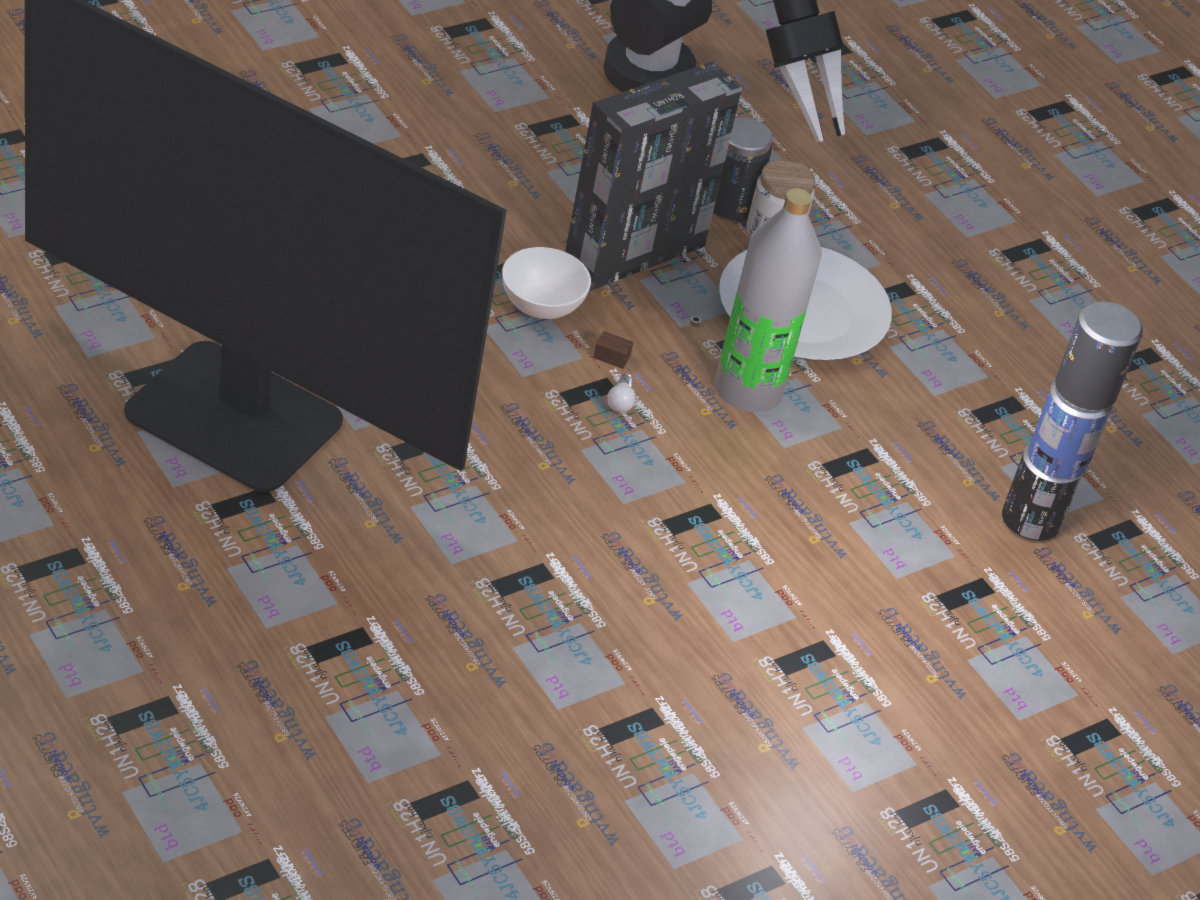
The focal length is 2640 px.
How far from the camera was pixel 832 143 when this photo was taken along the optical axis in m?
3.704

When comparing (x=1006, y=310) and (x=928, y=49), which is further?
(x=928, y=49)

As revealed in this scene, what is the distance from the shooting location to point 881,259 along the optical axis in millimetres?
3538

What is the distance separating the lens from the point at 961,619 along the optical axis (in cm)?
308.9

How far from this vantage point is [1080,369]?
3.012m

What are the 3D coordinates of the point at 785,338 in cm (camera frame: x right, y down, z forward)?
(22.5, -13.5, 320.7)

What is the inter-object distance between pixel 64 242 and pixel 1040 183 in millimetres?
1391

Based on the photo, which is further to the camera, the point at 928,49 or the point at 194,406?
the point at 928,49

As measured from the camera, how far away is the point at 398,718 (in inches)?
112.52

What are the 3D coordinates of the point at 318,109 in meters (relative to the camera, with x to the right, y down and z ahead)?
(-0.381, -0.461, 3.584)

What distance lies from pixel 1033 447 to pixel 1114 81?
99.5 cm

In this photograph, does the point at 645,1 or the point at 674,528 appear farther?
the point at 645,1

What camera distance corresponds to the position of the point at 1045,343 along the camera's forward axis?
3.466 metres

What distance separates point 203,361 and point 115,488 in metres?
0.230

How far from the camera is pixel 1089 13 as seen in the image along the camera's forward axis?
13.237 feet

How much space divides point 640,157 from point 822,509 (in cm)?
49.5

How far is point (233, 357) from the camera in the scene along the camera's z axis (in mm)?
3090
